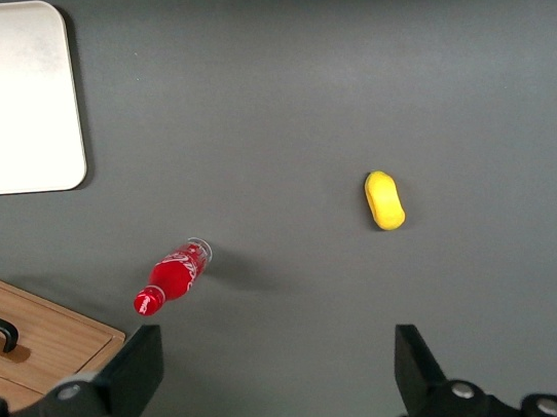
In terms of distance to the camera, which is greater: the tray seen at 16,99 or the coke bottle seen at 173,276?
the tray
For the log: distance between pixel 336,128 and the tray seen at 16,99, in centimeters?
about 46.9 centimeters
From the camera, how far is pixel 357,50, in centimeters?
about 55.0 centimeters
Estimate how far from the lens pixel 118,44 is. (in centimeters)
about 56.7 centimeters
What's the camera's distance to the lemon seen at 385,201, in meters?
about 0.534 meters
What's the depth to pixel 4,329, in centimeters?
about 50.6 centimeters
